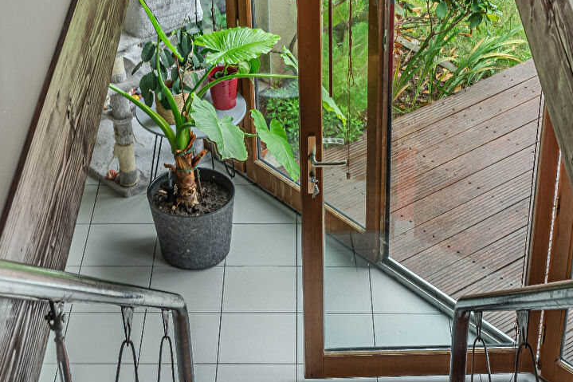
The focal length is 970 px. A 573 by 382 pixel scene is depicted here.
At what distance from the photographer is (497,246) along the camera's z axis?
365 cm

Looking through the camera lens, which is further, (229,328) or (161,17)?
(161,17)

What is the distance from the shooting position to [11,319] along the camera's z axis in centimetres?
149

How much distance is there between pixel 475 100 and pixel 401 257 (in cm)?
74

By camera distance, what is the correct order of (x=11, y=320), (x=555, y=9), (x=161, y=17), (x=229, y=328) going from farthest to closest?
1. (x=161, y=17)
2. (x=229, y=328)
3. (x=555, y=9)
4. (x=11, y=320)

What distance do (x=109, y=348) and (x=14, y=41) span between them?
2.62 m

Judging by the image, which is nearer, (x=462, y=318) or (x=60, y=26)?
(x=60, y=26)

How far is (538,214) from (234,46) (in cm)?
135

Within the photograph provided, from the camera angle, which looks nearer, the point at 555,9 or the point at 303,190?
the point at 555,9

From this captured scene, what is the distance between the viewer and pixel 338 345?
389cm

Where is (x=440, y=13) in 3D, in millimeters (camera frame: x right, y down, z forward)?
(530, -608, 3326)

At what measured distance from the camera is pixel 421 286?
3.84m

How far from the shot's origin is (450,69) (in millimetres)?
3374

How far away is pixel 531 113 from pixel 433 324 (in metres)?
0.98

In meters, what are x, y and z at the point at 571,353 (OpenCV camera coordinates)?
(1.08, 0.61, 3.63)

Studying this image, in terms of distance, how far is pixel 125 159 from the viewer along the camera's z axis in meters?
4.93

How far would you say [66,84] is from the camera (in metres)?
1.87

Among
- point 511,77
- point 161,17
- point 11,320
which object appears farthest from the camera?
point 161,17

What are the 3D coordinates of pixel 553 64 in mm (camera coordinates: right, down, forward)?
(601, -285, 2167)

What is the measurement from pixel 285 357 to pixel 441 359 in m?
0.64

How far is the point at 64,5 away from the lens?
192 centimetres

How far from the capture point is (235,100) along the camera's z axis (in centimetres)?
484

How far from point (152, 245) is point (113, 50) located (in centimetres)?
238
